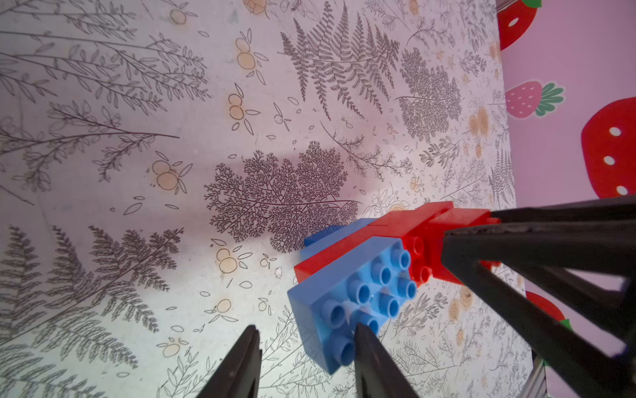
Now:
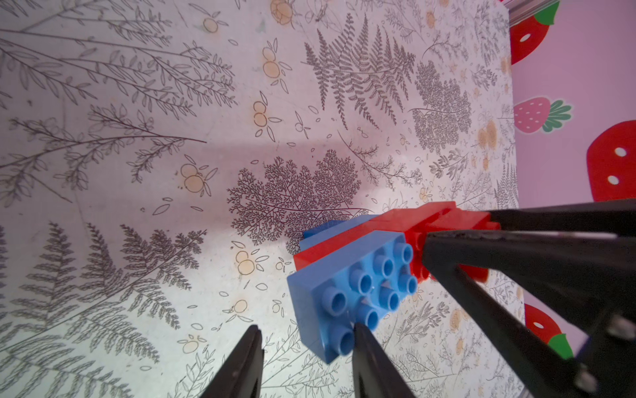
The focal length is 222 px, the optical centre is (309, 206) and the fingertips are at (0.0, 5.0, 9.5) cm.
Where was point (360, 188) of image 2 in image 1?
[347, 180]
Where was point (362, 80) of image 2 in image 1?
[344, 69]
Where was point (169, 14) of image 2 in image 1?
[132, 6]
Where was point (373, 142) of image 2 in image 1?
[359, 132]
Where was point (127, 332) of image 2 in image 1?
[101, 338]
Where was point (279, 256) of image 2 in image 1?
[263, 252]
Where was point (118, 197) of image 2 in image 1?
[84, 197]
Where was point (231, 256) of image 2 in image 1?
[211, 254]
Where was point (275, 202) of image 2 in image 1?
[256, 197]
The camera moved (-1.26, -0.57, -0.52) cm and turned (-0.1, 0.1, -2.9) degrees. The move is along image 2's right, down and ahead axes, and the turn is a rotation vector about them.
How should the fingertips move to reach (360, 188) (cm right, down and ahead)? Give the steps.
Match in image 1: (347, 180)
Lens distortion: small
Corrected for the turn = (347, 180) rotated by (0.1, -0.1, 2.9) degrees = (348, 182)
Parallax in x = 348 - 360 = -12 px
Pixels from centre = 348 - 309 = 39 px
Depth = (focal length * move right - pixels from centre * move ahead) / parallax = (222 * (-1.26) - 39 * (-0.52)) / (-12) = (-279.72 - (-20.28)) / (-12) = -259.44 / (-12) = 21.6 cm
Right of the camera ≈ 5.0 cm
Down from the camera ≈ -1.6 cm
From the fingertips = (right, down, depth) - fingertips = (5.0, -1.6, 21.6) - (0.0, 5.0, 9.5) = (5.0, -6.6, 12.1) cm
Between the fingers? no
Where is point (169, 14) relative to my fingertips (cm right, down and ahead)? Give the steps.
Match in image 1: (132, 6)
Lens distortion: small
Corrected for the turn = (132, 6) rotated by (0.1, -0.1, 2.9) degrees = (141, -4)
Parallax in x = 141 - 169 = -28 px
Pixels from centre = 141 - 309 = -168 px
Depth = (focal length * move right - pixels from centre * move ahead) / parallax = (222 * (-1.26) - (-168) * (-0.52)) / (-28) = (-279.72 - 87.36) / (-28) = -367.08 / (-28) = 13.1 cm
Right of the camera ≈ -8.3 cm
Down from the camera ≈ -10.6 cm
From the fingertips = (right, down, depth) - fingertips = (-8.3, -10.6, 13.1) - (0.0, 5.0, 9.5) = (-8.3, -15.6, 3.6) cm
Between the fingers? no
